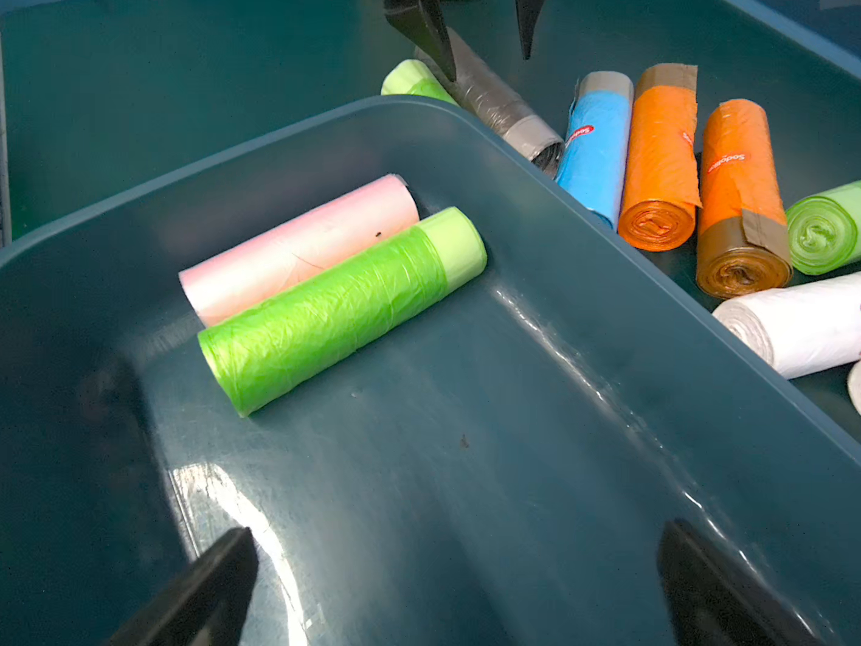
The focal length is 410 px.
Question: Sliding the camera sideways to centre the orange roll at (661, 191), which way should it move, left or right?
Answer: Right.

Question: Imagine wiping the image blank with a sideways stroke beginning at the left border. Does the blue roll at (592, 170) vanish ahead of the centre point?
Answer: No.

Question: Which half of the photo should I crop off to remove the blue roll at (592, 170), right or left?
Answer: Right.

